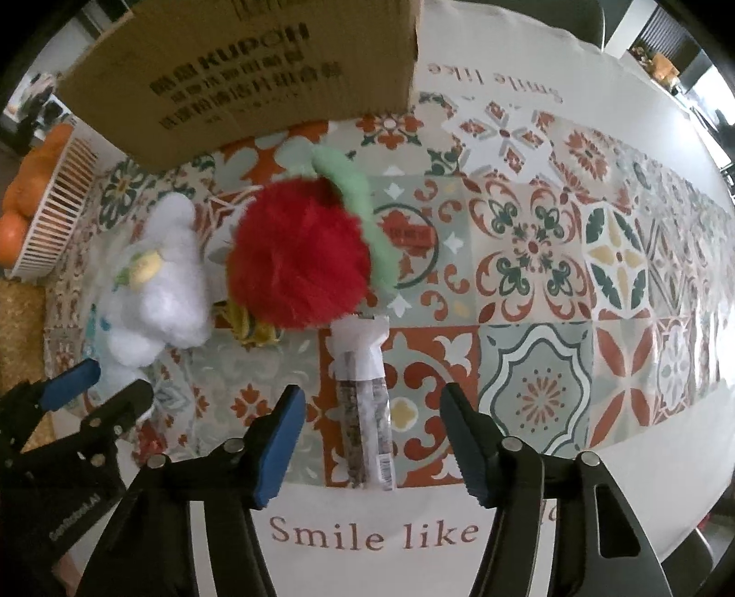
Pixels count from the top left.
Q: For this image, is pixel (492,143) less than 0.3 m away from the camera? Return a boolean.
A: True
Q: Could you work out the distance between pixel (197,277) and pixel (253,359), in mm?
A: 61 mm.
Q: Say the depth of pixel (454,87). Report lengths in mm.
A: 179 mm.
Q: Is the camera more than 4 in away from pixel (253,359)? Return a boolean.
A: True
